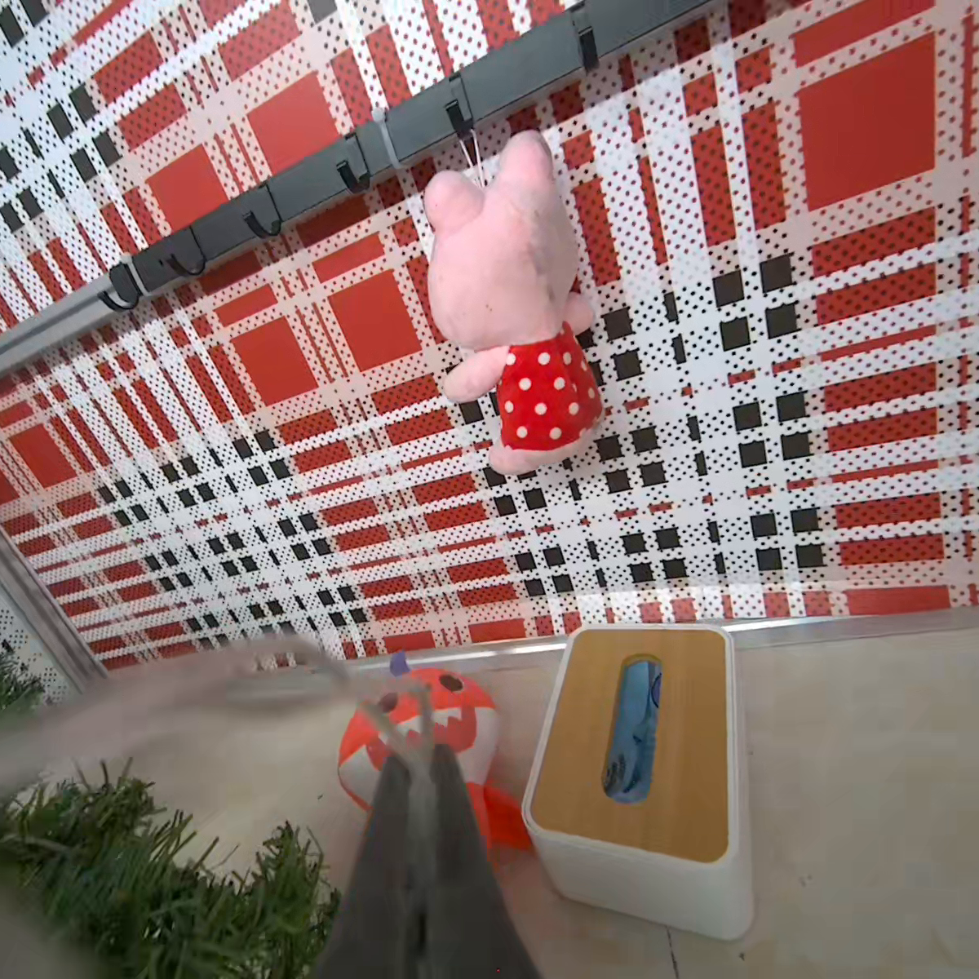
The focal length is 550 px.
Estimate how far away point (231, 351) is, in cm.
54.7
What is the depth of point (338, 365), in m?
0.527
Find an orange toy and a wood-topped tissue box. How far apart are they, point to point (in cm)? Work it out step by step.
Orange toy: pixel (461, 719), depth ~ 41.9 cm
Wood-topped tissue box: pixel (635, 738), depth ~ 37.3 cm
Difference across the image ~ 11.4 cm
Depth difference = 41.9 - 37.3 = 4.6 cm
Straight-line distance = sqrt(difference across the image**2 + depth difference**2) = sqrt(11.4**2 + 4.6**2) = 12.3 cm
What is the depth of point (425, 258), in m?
0.458
